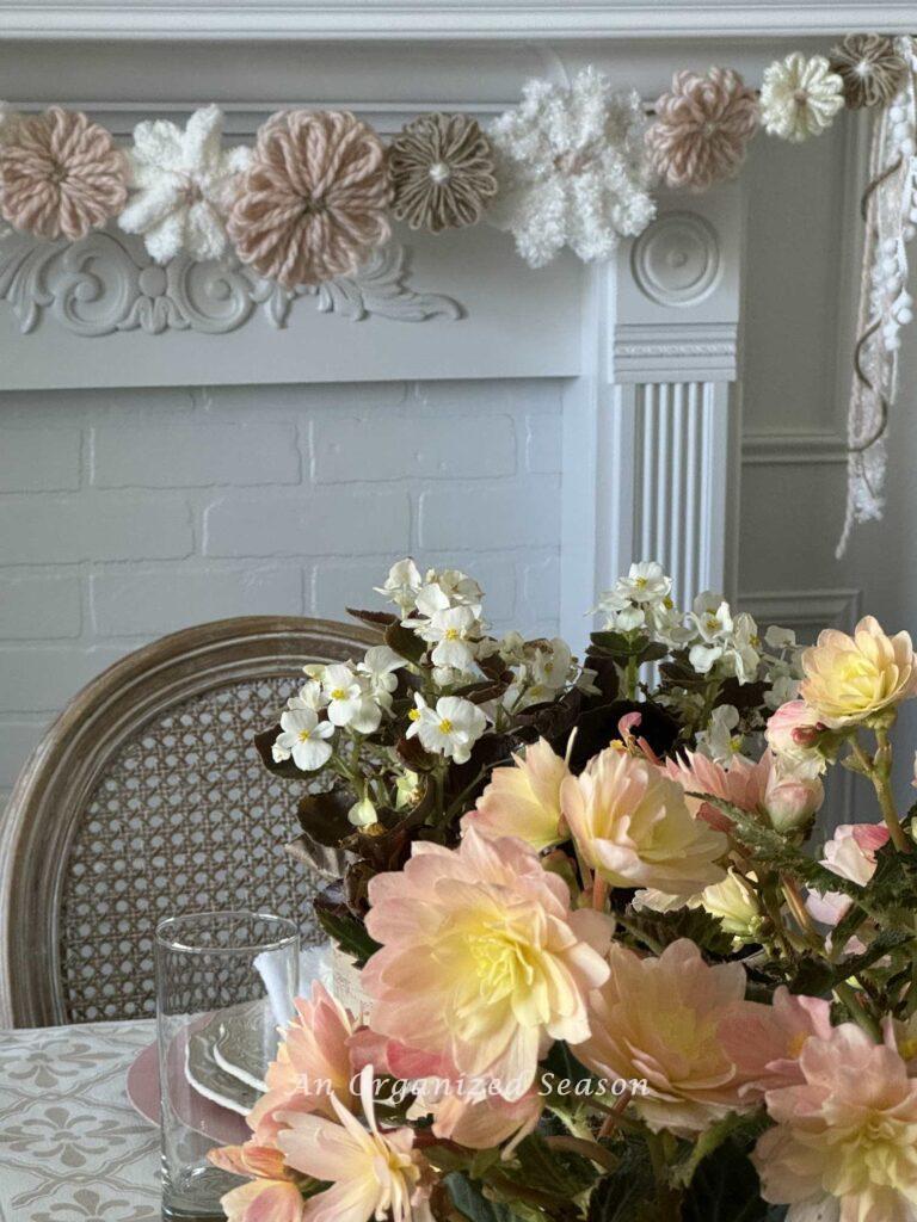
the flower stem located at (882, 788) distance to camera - 1.154 m.
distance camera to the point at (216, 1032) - 1.619 m.
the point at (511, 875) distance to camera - 1.008 m.
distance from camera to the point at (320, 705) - 1.615 m.
